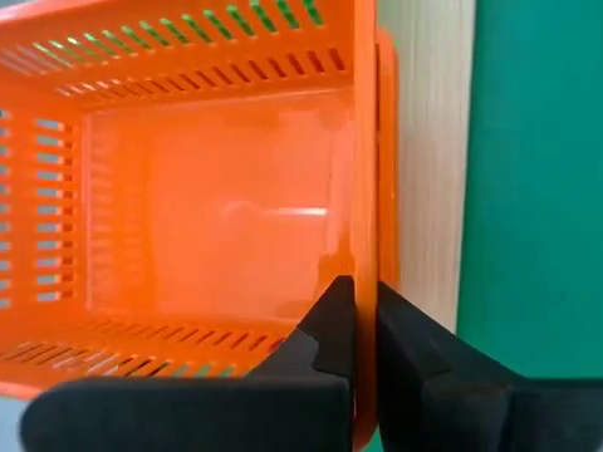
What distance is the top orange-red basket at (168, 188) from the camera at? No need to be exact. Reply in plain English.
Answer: The distance between the lens and the top orange-red basket at (168, 188) is 22 centimeters.
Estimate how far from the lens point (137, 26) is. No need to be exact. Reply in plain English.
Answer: The camera is separated from point (137, 26) by 15 centimeters.
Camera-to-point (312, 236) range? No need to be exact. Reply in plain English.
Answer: The distance from the camera to point (312, 236) is 20 centimeters.
